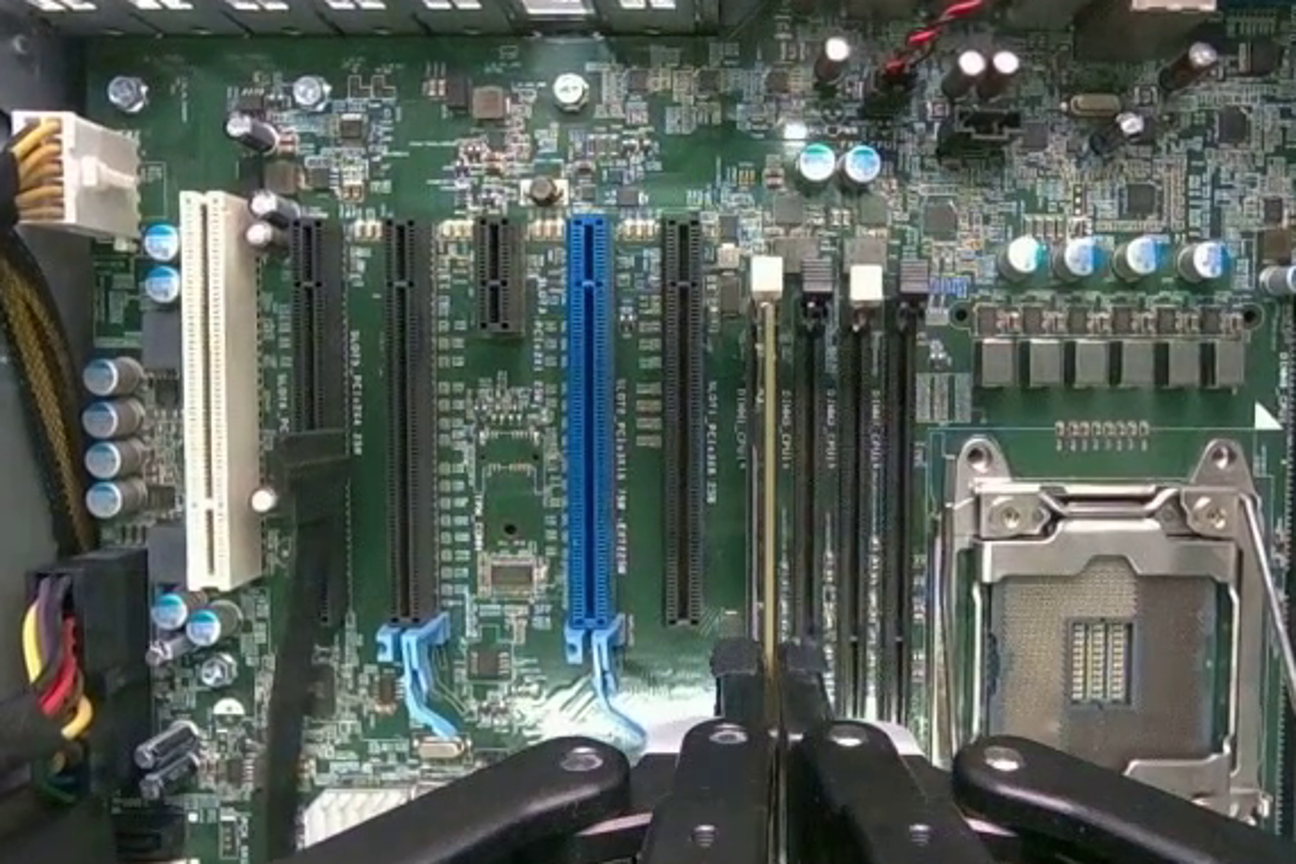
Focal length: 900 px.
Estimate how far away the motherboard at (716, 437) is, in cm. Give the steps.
True size ≈ 26.5 cm
Edges: (140, 464), (1294, 410)
Size in the image = √((1294 - 140)² + (464 - 410)²) = 1155 px
Depth = focal length × true size / size in the image = 900 × 26.5 / 1155 = 20.6 cm
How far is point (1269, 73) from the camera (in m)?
0.201
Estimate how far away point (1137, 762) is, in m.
0.202
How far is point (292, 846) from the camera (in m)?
0.206
